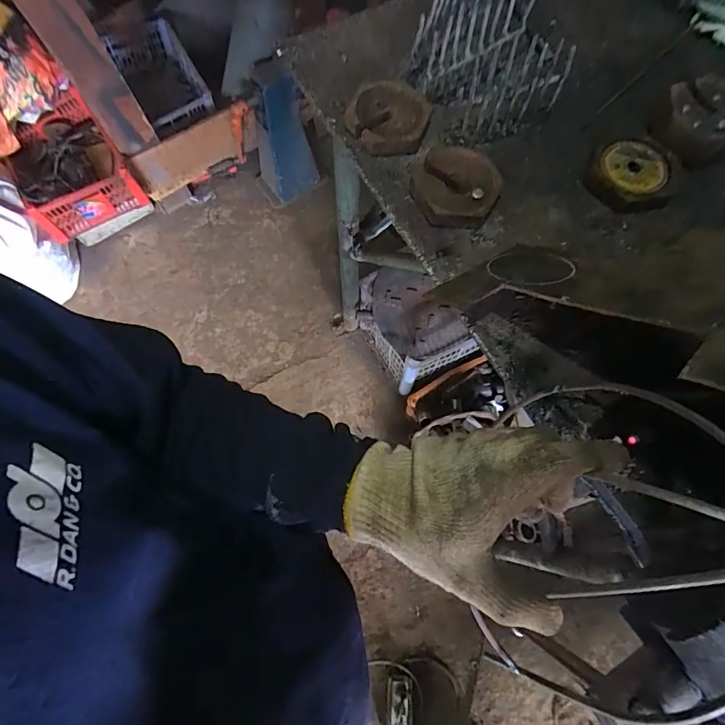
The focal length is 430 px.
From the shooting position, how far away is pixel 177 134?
1426 mm

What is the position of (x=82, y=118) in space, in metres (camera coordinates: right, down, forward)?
(-0.943, -0.821, 1.433)

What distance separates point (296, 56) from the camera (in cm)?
59.3

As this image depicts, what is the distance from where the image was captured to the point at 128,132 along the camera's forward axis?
132.1 cm

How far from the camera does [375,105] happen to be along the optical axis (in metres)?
0.557

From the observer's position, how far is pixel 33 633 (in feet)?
0.468

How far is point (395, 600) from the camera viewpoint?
1.167m

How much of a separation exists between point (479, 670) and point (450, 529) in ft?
3.713

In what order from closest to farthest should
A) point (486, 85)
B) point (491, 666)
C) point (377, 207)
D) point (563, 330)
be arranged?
point (563, 330) → point (486, 85) → point (377, 207) → point (491, 666)

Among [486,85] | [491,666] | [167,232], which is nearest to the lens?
[486,85]

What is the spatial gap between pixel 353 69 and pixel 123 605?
0.691 meters

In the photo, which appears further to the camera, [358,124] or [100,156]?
[100,156]

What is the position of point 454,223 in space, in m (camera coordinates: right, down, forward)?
(0.107, -0.162, 0.495)

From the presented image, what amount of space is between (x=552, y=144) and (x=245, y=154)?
136.0 cm

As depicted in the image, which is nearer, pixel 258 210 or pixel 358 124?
pixel 358 124

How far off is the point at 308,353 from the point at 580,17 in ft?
3.417

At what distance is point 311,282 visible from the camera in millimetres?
1546

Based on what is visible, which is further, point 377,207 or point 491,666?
point 491,666

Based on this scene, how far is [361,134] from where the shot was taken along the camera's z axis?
0.529 metres

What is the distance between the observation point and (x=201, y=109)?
145.0cm

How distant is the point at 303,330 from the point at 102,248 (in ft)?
2.763

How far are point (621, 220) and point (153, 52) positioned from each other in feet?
5.844

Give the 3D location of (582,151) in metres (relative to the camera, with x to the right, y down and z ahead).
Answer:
(0.284, -0.272, 0.549)
